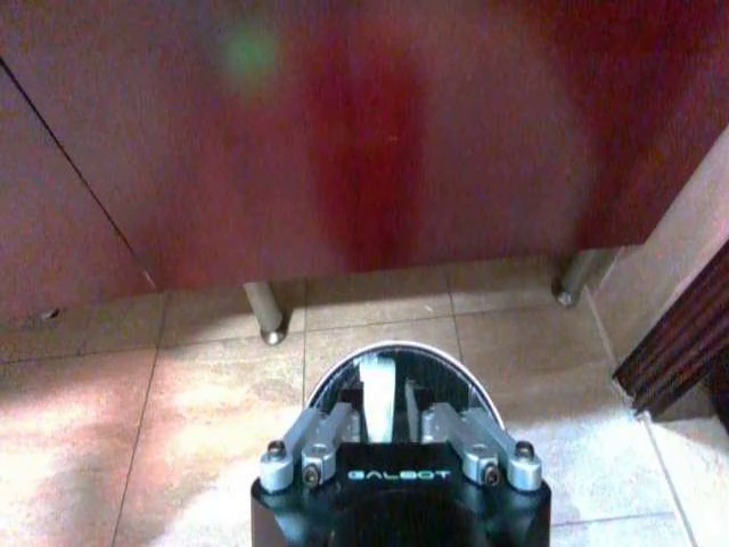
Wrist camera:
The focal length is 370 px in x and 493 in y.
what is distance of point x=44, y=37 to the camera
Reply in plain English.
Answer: It's roughly 0.33 meters from the lens.
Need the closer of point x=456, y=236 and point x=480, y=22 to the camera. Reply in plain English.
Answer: Point x=480, y=22 is closer to the camera.
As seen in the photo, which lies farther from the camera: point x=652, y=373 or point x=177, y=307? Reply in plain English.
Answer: Point x=177, y=307 is deeper.
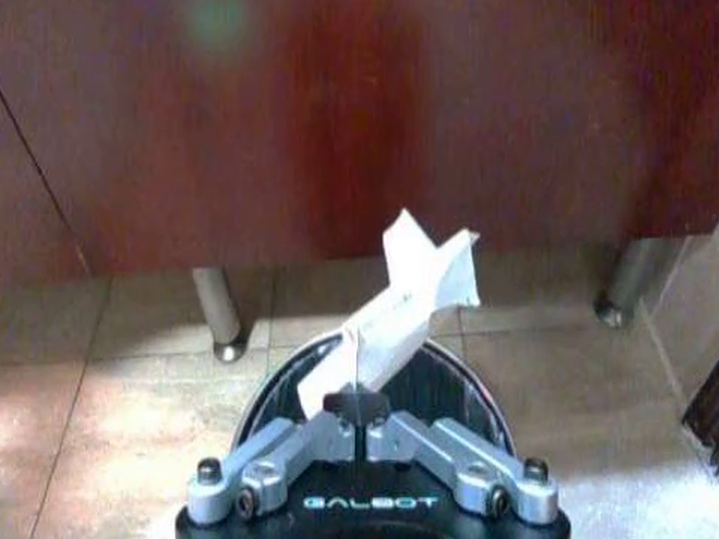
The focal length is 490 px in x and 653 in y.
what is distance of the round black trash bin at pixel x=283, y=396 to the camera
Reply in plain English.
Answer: It's roughly 0.45 meters from the lens.
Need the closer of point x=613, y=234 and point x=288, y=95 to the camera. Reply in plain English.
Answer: Point x=288, y=95 is closer to the camera.
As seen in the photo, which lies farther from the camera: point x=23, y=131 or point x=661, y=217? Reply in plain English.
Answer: Point x=661, y=217 is deeper.
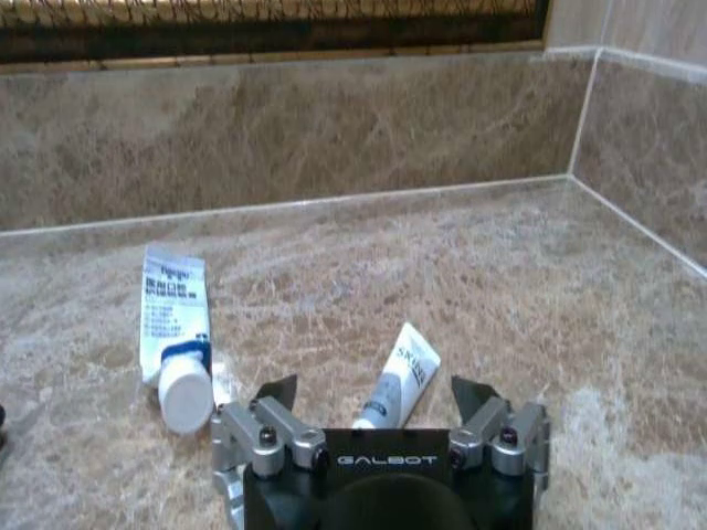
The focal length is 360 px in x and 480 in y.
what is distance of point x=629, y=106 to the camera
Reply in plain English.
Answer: It's roughly 0.40 meters from the lens.
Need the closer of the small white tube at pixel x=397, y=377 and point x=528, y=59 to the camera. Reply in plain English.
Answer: The small white tube at pixel x=397, y=377 is closer to the camera.
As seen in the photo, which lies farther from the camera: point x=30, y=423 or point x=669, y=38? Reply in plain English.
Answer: Point x=669, y=38 is deeper.
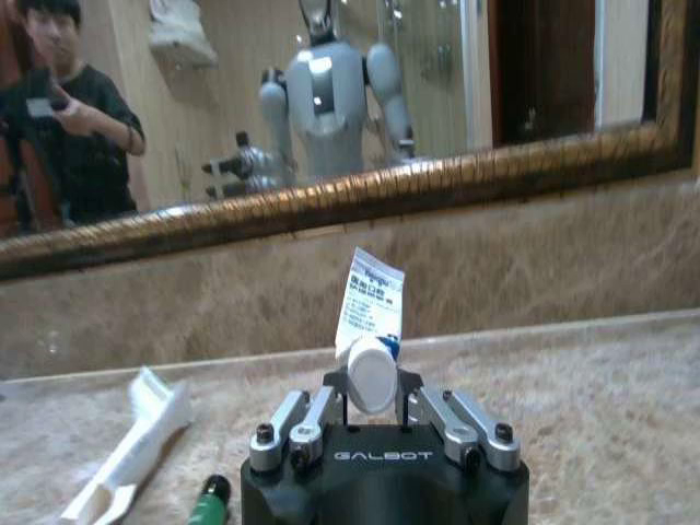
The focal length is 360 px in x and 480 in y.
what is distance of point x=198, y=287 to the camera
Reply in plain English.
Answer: It's roughly 0.52 meters from the lens.
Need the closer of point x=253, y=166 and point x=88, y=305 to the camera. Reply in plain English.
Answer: Point x=88, y=305 is closer to the camera.
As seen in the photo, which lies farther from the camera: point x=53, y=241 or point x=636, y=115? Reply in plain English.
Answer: Point x=53, y=241 is deeper.
